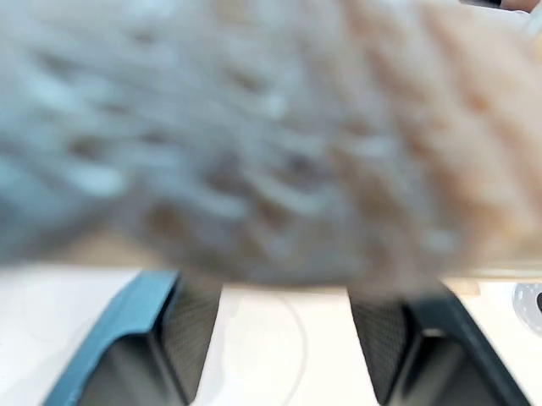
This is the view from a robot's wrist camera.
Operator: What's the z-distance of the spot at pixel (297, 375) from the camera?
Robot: 0.198 m
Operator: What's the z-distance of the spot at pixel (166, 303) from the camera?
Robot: 0.059 m
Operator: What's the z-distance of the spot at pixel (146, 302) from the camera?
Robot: 0.058 m
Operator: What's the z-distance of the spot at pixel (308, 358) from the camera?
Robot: 0.202 m
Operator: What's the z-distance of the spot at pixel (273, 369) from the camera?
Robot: 0.199 m
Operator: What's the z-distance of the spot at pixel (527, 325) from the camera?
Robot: 0.224 m
